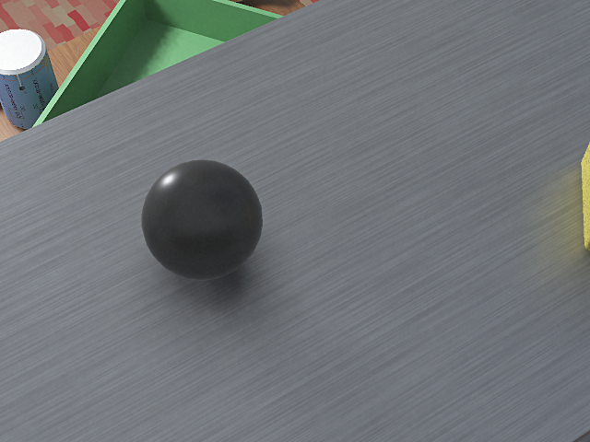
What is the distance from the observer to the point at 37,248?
46.7 cm

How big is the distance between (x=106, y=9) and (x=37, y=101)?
3.638ft

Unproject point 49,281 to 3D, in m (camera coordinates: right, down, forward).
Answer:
(-0.119, 0.029, 0.457)

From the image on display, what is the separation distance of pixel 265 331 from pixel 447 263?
97 millimetres

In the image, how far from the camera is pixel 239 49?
541 mm

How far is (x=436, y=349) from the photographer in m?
0.44

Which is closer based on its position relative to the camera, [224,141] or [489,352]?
[489,352]

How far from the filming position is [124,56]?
1261 mm

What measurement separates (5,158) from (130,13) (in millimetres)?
786

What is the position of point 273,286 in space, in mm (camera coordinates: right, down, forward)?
(-10, 32, 456)

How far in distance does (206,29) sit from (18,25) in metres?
1.06

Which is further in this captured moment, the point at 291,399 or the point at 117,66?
the point at 117,66

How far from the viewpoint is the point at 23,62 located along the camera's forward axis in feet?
3.65

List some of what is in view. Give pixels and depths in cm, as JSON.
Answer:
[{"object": "can", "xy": [25, 76], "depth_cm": 111.4}]

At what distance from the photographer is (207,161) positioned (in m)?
0.43

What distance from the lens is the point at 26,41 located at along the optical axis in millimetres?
1129

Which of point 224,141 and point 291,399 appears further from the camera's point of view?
point 224,141

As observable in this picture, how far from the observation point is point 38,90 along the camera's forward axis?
3.749 ft
